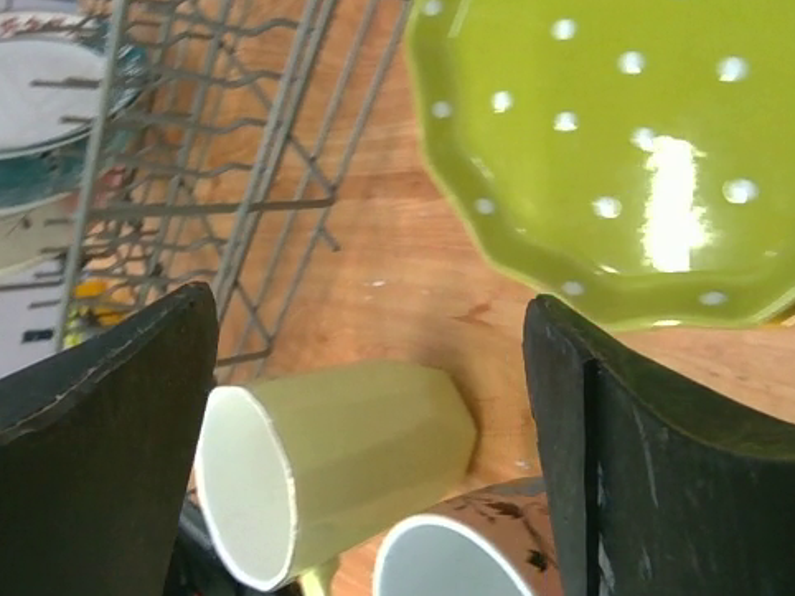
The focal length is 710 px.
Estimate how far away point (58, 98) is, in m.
0.53
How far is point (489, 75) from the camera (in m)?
0.28
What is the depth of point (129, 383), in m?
0.10
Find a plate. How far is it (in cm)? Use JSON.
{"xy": [734, 25], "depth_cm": 21.6}
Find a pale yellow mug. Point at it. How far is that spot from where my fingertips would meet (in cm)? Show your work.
Where the fingertips would meet: at (367, 301), depth ~ 14.9 cm
Pale yellow mug: at (337, 446), depth ~ 27.8 cm
Forward = object depth - fingertip depth = 27.8 - 14.9 = 12.9 cm
Right of the fingertips ~ -1.7 cm
Down from the fingertips ~ 7.3 cm
Straight-line distance = sqrt(forward**2 + right**2 + down**2) = sqrt(12.9**2 + (-1.7)**2 + 7.3**2) = 14.9 cm
